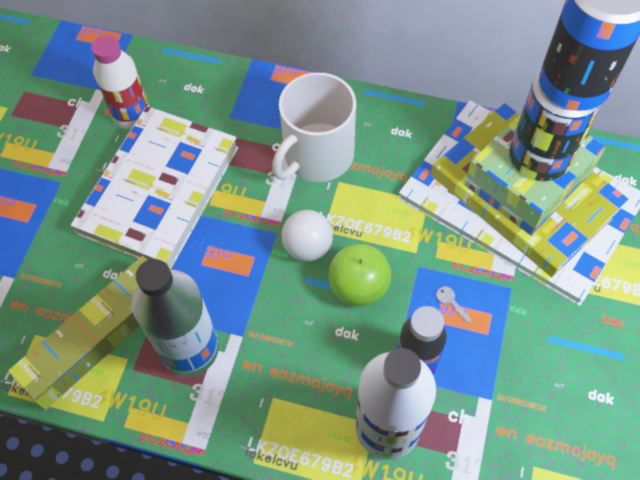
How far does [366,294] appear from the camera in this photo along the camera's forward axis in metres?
0.82

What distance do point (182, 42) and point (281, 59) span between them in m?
0.20

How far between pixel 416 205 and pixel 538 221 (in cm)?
14.8

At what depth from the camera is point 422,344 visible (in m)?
0.74

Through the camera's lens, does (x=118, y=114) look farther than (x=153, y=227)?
Yes

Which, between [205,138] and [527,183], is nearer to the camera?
[527,183]

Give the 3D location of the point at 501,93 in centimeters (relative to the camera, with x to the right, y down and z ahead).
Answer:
(31.7, -25.6, 136.8)

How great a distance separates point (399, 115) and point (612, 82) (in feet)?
1.09

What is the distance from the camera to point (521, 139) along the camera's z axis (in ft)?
2.58

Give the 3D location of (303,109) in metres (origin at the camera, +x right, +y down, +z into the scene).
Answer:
(-0.020, -0.156, 0.934)

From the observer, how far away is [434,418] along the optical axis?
0.80 meters

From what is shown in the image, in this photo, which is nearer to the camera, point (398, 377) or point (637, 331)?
point (398, 377)

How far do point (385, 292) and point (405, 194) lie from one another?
0.13 metres

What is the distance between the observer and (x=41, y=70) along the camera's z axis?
1.02 m

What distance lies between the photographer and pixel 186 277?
2.374ft

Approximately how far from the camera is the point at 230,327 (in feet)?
2.79

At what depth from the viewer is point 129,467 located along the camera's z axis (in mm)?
1590
